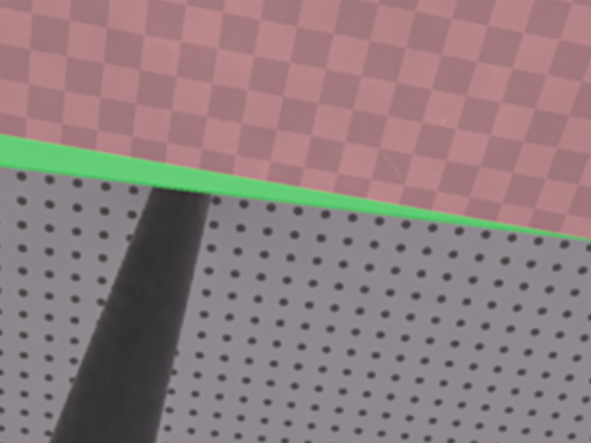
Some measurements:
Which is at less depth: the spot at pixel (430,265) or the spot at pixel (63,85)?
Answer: spot at pixel (63,85)
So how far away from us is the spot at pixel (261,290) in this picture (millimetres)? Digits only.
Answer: 1214
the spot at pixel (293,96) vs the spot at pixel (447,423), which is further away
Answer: spot at pixel (447,423)
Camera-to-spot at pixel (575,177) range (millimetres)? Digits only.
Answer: 259
